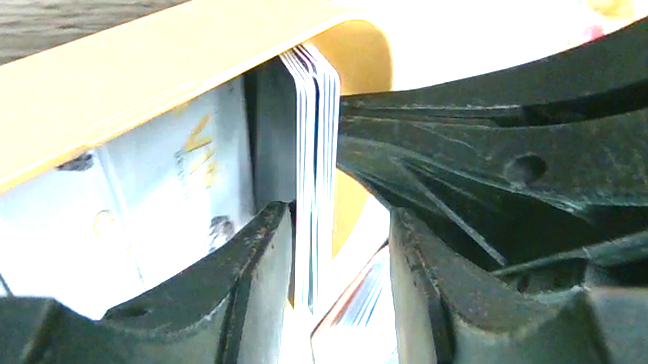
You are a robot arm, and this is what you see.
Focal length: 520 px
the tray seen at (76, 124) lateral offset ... Left: 0.041 m.
